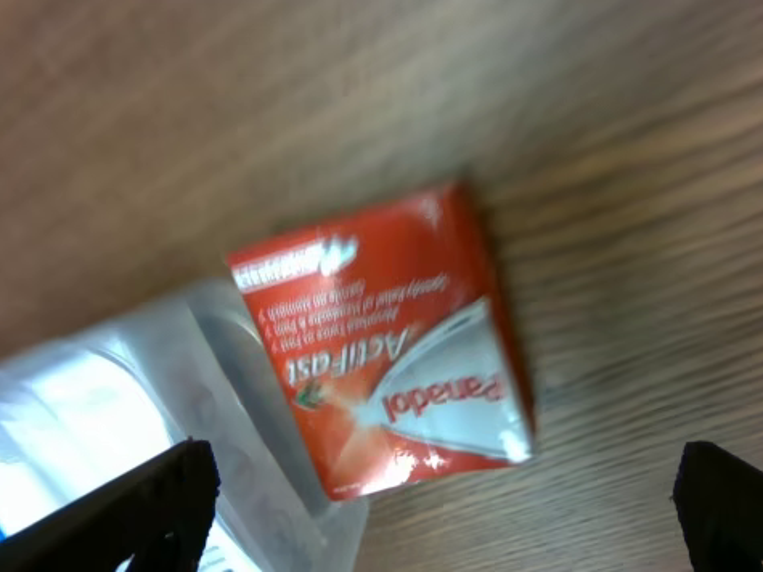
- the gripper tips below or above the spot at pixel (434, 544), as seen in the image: Above.
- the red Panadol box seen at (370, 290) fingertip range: 6cm.
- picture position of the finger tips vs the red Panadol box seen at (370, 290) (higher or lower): Lower.
